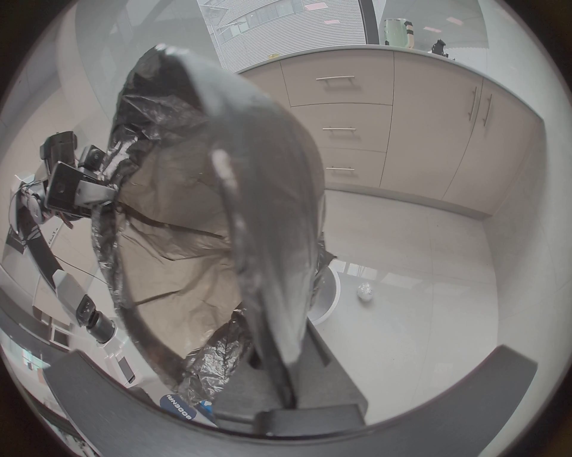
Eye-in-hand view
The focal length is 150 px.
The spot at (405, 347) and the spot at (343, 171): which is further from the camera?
The spot at (343, 171)

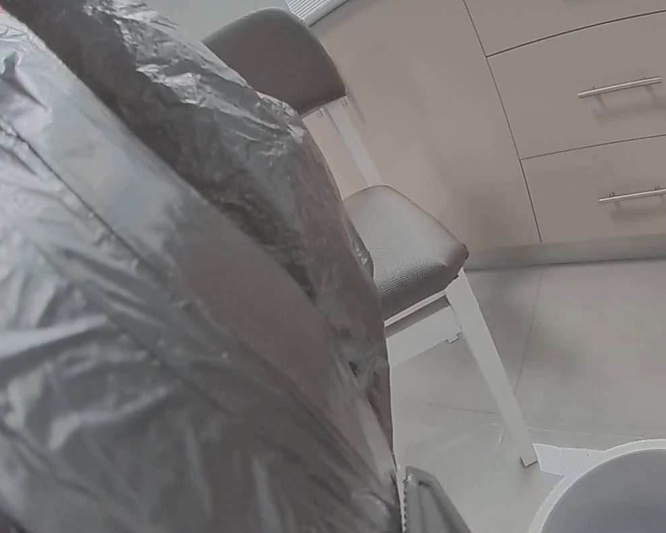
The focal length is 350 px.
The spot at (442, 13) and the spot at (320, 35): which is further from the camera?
The spot at (320, 35)

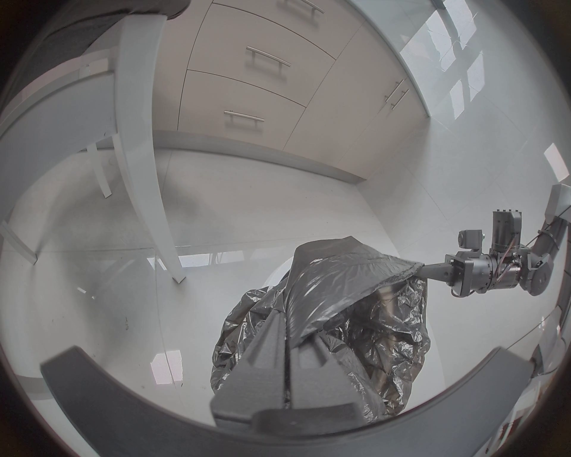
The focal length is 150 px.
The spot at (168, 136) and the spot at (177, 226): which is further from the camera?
The spot at (168, 136)

